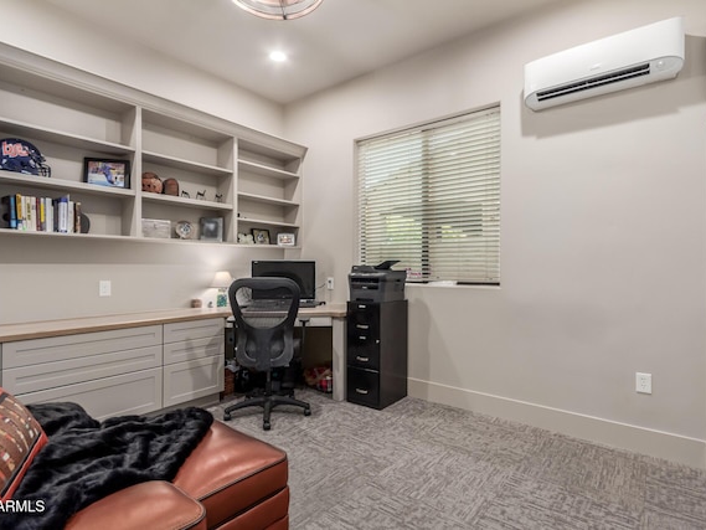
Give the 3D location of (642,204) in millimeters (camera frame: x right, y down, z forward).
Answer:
(1780, -373, 2419)

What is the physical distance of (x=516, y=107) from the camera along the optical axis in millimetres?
2906

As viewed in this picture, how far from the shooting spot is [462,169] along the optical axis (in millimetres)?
3295

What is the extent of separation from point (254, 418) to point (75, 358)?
1255 mm

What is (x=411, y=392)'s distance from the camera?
346 cm

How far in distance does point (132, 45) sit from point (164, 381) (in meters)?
2.69

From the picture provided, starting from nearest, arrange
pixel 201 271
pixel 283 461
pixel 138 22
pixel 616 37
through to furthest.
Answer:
pixel 283 461 → pixel 616 37 → pixel 138 22 → pixel 201 271

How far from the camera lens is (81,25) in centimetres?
292

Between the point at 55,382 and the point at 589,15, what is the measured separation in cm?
411

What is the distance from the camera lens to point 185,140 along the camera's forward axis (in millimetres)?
3603

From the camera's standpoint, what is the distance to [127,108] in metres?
3.02

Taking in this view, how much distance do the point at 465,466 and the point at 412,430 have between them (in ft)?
1.82

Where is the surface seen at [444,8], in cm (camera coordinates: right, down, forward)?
(66, -184, 283)

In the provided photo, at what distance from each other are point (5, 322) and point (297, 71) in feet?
9.92

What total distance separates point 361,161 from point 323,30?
122 centimetres

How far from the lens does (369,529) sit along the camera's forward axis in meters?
1.73

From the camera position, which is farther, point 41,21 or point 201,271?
point 201,271

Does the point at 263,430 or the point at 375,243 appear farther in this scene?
the point at 375,243

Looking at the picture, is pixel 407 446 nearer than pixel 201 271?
Yes

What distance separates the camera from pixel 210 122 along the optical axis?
3446 mm

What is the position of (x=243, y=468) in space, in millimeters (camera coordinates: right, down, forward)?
(-390, 729, 1409)

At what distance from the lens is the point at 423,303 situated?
11.2 ft

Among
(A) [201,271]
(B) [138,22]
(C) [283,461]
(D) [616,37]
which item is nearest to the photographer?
(C) [283,461]
